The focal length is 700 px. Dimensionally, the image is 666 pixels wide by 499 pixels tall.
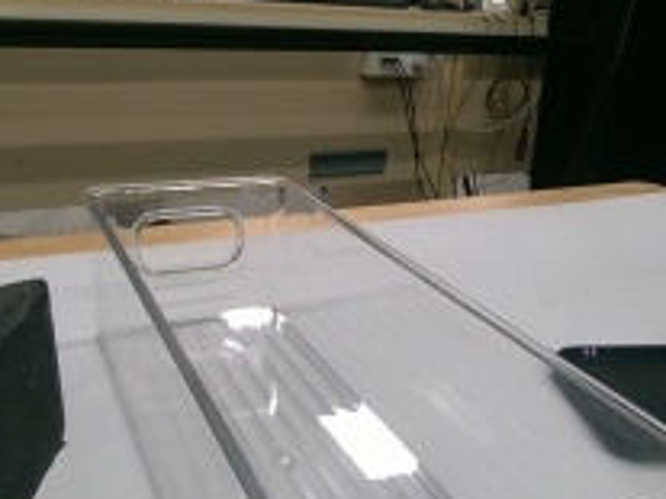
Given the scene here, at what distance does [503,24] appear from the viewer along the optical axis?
1766 millimetres

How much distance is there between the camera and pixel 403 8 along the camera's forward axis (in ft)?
5.977

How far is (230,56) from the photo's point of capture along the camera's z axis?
1.492 meters

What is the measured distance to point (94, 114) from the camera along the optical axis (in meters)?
1.413

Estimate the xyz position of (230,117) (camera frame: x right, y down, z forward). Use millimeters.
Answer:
(-229, -293, 1547)

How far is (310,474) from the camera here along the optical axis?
253 millimetres

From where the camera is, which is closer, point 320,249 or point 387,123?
point 320,249

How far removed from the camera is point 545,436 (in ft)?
0.660

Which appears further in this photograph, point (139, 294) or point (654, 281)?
point (654, 281)

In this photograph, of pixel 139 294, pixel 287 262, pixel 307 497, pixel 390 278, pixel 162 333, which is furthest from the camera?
pixel 287 262

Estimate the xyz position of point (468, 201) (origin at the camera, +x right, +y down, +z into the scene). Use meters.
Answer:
(0.130, -0.047, 0.679)

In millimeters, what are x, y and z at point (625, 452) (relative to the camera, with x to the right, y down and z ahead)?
(73, 51, 175)

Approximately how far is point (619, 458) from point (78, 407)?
0.690 feet

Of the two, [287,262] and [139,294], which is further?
[287,262]

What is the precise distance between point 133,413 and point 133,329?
0.037m

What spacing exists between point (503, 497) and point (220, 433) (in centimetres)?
11.4

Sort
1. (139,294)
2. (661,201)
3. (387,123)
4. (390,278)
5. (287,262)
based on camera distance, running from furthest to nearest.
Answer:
(387,123)
(661,201)
(287,262)
(390,278)
(139,294)

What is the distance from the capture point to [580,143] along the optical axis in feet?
5.194

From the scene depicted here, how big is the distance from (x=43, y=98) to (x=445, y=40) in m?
0.790

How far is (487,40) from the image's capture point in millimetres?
1389

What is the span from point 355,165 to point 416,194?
210 millimetres

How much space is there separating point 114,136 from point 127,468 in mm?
1295

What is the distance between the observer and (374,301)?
27.7 cm
